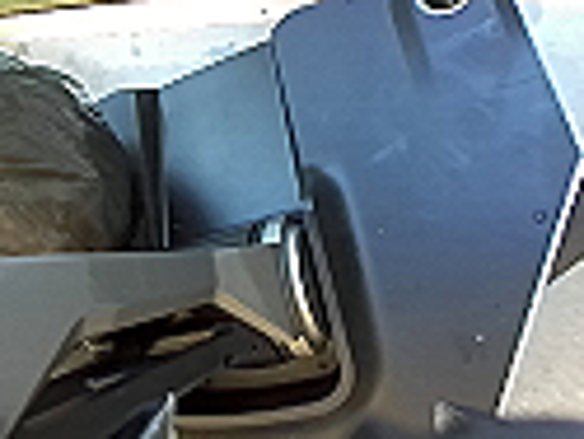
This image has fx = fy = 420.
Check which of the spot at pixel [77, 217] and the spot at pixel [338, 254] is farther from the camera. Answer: the spot at pixel [338, 254]
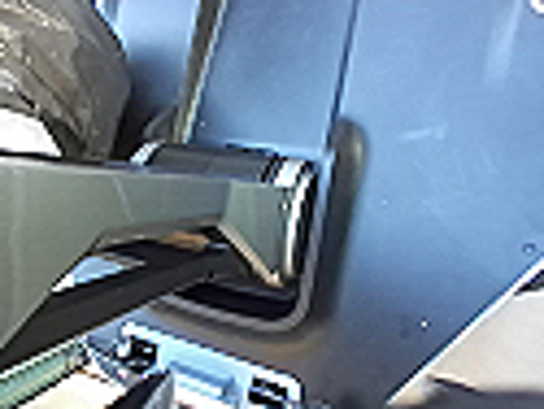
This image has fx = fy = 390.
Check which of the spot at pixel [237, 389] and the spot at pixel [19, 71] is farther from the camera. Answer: the spot at pixel [237, 389]
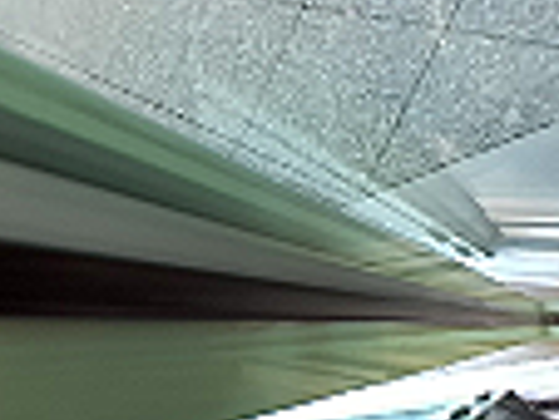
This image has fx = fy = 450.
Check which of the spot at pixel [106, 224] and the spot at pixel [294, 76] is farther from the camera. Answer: the spot at pixel [294, 76]
